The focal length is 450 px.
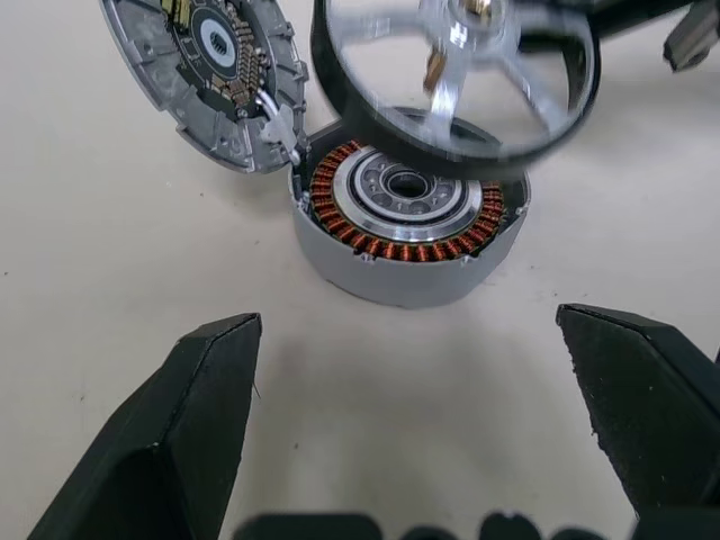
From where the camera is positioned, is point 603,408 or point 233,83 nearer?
point 603,408

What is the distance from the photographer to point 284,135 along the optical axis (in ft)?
0.521

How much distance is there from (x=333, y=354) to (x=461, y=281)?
0.164 feet

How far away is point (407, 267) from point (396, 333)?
28 millimetres

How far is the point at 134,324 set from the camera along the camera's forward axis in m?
0.147

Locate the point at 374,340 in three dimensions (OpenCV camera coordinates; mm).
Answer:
(5, 23, 153)

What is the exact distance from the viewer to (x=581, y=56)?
0.125 m

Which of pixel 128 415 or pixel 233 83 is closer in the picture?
pixel 128 415

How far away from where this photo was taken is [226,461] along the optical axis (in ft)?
0.260

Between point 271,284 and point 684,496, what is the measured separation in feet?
0.426

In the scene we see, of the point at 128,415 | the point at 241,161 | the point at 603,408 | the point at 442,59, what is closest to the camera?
the point at 128,415

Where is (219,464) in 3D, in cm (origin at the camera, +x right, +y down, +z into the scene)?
(-2.4, 3.3, 7.5)

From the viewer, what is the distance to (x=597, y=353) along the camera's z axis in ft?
0.294

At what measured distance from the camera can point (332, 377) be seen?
0.468 feet

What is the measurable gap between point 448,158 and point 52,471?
0.135 m

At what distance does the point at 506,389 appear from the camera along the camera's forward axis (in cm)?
14.3

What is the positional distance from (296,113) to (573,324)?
123 millimetres

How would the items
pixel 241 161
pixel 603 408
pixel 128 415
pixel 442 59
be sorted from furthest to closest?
pixel 241 161, pixel 442 59, pixel 603 408, pixel 128 415

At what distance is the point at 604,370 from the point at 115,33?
134mm

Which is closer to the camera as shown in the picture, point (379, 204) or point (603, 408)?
point (603, 408)

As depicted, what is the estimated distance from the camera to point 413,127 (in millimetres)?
107

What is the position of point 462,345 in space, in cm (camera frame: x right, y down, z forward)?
(3.5, 2.5, 15.4)

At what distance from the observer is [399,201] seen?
15.8 cm
